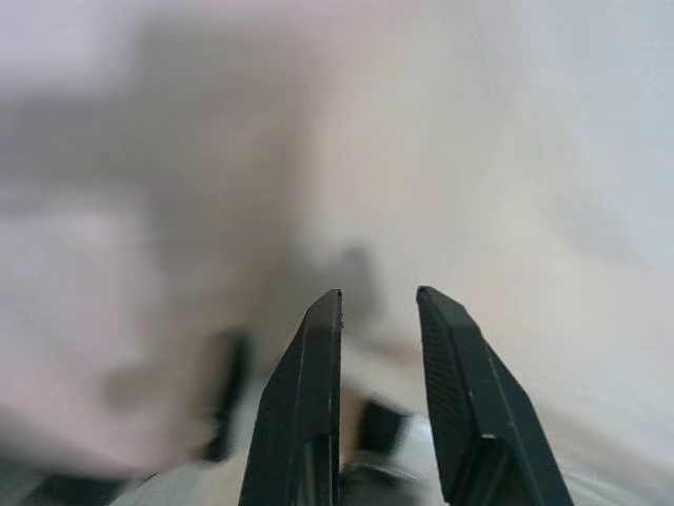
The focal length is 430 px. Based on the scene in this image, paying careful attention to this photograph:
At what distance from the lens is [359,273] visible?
0.171m

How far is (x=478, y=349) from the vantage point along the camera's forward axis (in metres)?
0.080

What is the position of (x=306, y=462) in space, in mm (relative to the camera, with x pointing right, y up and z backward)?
(-5, -33, -64)

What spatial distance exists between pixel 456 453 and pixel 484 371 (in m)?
0.015

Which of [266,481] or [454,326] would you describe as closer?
[266,481]

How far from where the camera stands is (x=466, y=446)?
70 millimetres

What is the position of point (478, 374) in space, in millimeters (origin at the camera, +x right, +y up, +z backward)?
(25, -23, -75)

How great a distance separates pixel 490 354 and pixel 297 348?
0.037 metres

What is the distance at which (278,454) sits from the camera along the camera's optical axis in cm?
6.4

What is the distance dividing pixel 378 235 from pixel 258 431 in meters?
0.115

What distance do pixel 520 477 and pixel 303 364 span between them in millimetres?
39

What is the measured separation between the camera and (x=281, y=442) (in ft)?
0.214

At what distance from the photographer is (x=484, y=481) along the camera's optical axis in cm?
7.0

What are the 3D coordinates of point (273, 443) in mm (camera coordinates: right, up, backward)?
(-10, -31, -65)

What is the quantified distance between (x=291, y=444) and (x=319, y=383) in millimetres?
12

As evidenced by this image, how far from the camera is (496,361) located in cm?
7.9

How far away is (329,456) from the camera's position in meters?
0.067

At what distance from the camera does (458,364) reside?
7.7cm
